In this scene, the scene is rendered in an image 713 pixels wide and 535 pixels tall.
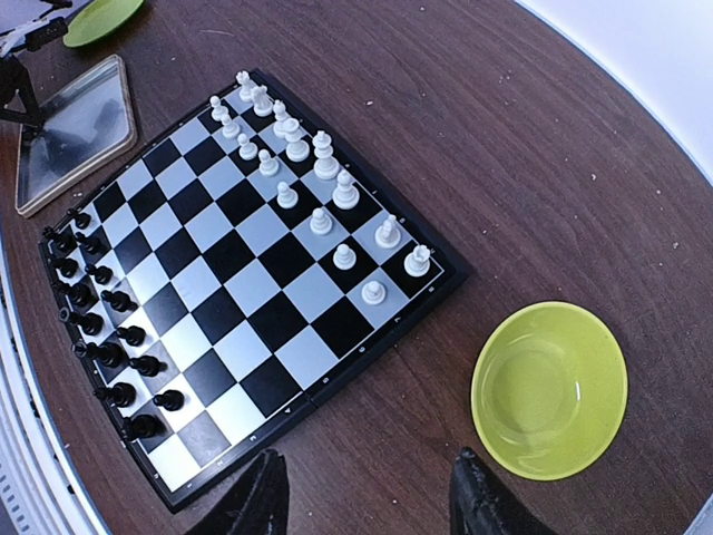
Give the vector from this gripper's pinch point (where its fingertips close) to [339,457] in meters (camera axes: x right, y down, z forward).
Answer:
(-0.018, 0.079, 0.149)

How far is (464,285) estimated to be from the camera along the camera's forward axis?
0.912 feet

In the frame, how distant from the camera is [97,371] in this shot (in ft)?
0.792

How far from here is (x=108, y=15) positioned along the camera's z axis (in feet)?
1.336

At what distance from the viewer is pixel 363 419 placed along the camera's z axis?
0.818 feet

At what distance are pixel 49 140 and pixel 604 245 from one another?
2.012 feet

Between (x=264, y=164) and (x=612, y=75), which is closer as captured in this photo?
(x=264, y=164)

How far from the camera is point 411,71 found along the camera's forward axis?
34.7cm

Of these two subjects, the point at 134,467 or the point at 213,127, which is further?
the point at 213,127

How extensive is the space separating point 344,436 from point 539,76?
0.400 m

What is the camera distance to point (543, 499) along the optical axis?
0.226 meters

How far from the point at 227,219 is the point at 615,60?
1.600 ft

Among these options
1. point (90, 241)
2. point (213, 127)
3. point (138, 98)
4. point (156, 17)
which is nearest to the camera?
point (90, 241)

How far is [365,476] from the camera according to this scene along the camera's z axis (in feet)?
0.776

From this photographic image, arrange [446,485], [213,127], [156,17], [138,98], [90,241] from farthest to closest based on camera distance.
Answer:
[156,17] > [138,98] > [213,127] > [90,241] > [446,485]

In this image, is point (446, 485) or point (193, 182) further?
point (193, 182)

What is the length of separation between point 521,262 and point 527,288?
0.83 inches

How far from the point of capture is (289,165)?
0.960ft

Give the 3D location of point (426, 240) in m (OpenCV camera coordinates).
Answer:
(0.046, -0.018, 0.272)

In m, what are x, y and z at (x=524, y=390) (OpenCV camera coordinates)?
(0.115, 0.089, 0.243)

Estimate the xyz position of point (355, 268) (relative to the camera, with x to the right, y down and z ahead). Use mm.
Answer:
(-5, 2, 266)

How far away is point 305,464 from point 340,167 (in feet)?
0.728

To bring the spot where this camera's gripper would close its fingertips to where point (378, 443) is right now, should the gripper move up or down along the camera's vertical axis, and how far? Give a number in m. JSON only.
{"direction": "down", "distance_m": 0.069}

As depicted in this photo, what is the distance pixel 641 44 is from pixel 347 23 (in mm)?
355

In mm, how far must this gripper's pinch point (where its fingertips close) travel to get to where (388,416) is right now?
166

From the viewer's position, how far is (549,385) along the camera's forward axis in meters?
0.242

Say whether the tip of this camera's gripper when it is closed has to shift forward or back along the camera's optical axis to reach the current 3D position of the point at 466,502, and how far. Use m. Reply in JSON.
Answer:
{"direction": "back", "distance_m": 0.017}
